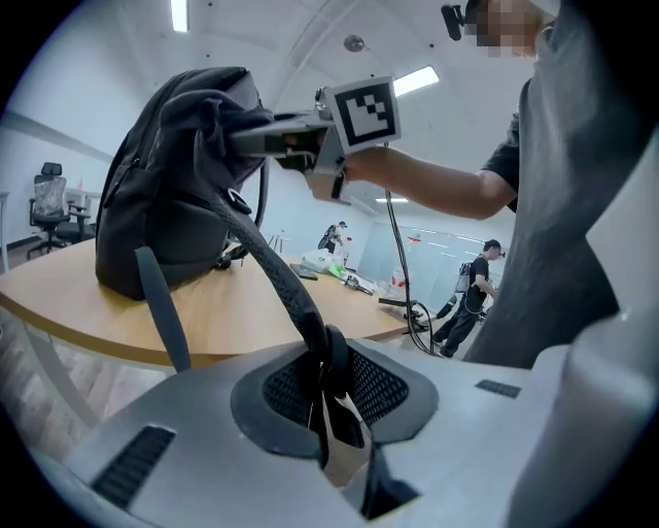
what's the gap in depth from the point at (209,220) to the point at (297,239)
I'd say 4.90 m.
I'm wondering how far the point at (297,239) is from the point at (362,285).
Roughly 4.71 m in a straight line.
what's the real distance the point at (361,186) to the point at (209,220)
It comes to 6.15 m.
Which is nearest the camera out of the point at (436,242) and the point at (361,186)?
The point at (436,242), it seems.
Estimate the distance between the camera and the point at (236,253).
The camera is 0.45 m from the point at (236,253).
